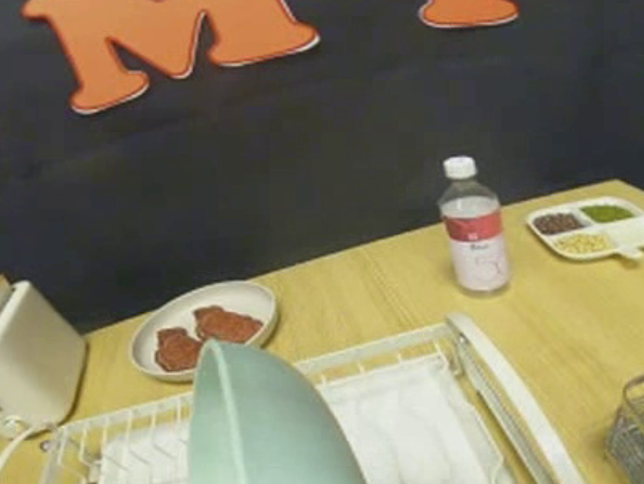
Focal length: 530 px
Between pixel (447, 143) and the white toaster at (8, 357), the one that comes first in depth is the white toaster at (8, 357).
Between pixel (238, 269) and pixel (493, 473), the one that comes first in depth is pixel (493, 473).
Between pixel (542, 287) and pixel (286, 229), the one that comes first in depth is pixel (542, 287).
Between pixel (455, 436) and pixel (397, 4), the one that comes first in depth is pixel (455, 436).
